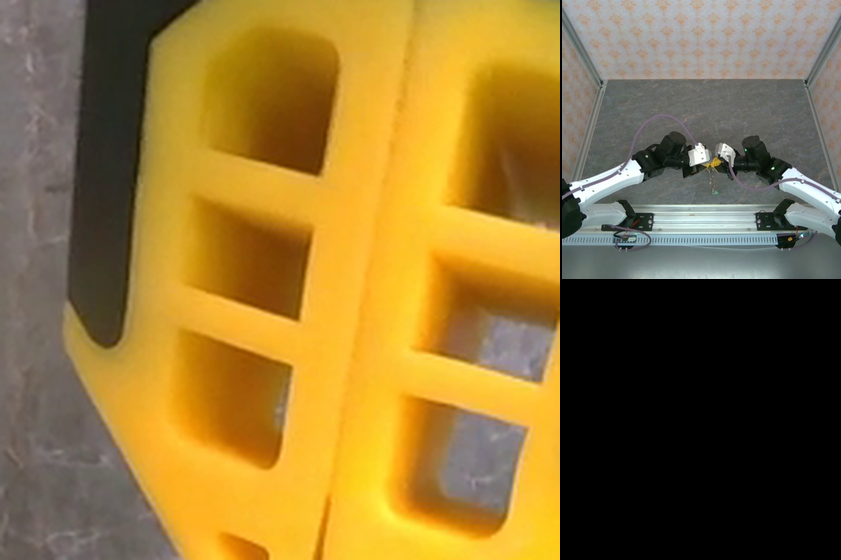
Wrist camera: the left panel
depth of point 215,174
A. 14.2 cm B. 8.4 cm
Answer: B. 8.4 cm
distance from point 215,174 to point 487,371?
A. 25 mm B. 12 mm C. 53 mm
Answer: A. 25 mm
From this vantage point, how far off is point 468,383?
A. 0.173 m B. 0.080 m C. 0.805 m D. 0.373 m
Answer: B. 0.080 m
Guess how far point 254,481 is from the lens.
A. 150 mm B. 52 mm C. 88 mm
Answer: C. 88 mm
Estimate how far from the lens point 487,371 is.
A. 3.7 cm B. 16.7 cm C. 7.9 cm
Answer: C. 7.9 cm
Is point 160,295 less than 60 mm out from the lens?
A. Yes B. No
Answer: B. No
